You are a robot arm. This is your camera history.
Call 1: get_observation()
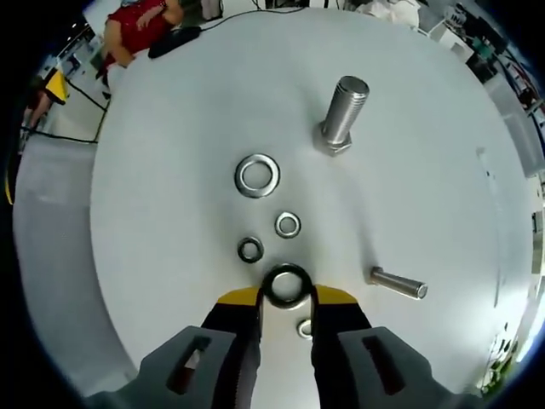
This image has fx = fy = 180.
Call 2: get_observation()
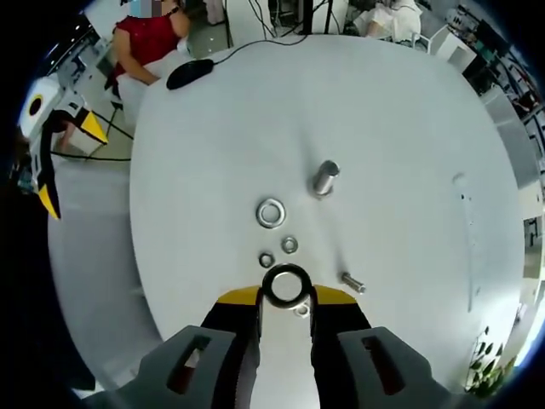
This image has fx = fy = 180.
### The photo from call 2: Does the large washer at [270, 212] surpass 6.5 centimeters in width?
No.

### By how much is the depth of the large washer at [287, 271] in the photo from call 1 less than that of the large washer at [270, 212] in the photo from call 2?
9.8 centimeters.

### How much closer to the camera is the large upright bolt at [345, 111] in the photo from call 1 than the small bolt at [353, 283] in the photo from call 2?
6.9 centimeters.

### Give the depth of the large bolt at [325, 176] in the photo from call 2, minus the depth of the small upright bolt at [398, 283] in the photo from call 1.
8.0 centimeters.

